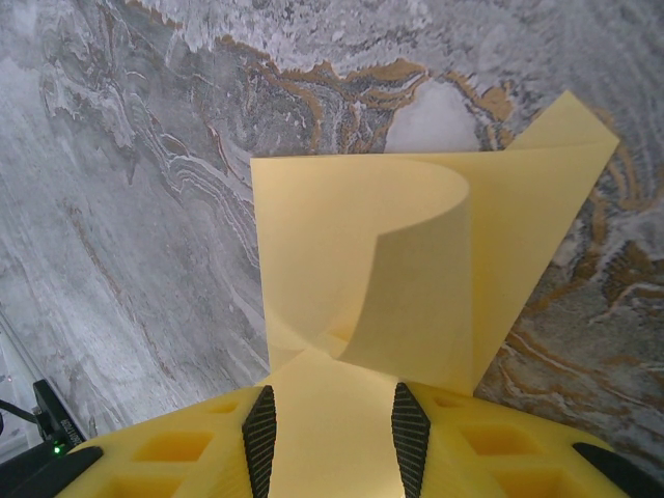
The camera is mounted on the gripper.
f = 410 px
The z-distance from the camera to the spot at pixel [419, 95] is 7 centimeters.
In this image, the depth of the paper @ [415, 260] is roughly 8 centimeters.
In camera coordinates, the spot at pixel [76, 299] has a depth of 26 centimeters.
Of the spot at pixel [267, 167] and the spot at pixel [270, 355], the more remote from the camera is the spot at pixel [270, 355].
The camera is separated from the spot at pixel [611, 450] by 6 centimeters.
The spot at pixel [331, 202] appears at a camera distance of 9 centimeters.
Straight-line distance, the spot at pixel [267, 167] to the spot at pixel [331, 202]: 2 centimeters.
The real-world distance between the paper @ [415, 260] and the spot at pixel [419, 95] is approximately 3 centimeters.
